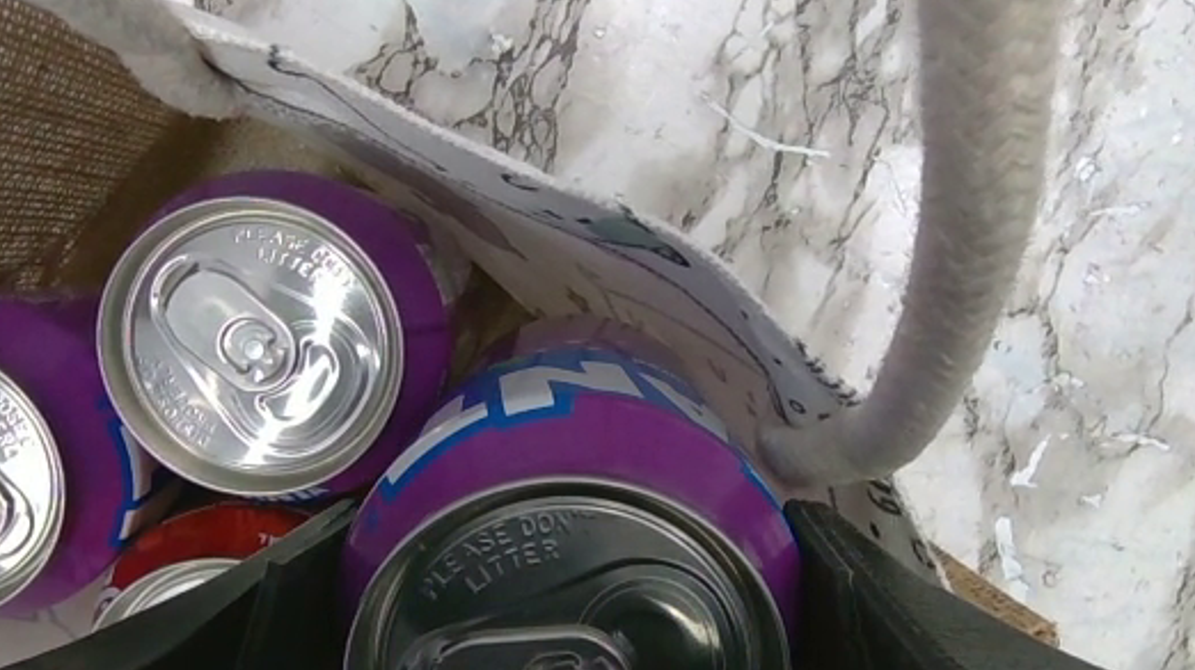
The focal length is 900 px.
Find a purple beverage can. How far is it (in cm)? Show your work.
Pixel: (17, 481)
Edges: (27, 296), (27, 611)
Span in pixels = 611 - 296 = 315 px
Real span ~ 6.2 cm
Distance = focal length * real span / span in pixels = 900 * 6.2 / 315 = 17.7 cm
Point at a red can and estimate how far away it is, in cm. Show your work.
Pixel: (181, 554)
Edges: (101, 594), (275, 507)
Span in pixels = sqrt((275 - 101)**2 + (594 - 507)**2) = 195 px
Real span ~ 3.8 cm
Distance = focal length * real span / span in pixels = 900 * 3.8 / 195 = 17.5 cm
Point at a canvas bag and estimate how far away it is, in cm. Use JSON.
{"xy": [24, 131], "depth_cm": 17.2}
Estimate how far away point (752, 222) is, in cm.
27.7
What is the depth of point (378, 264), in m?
0.16
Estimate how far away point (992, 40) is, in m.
0.07
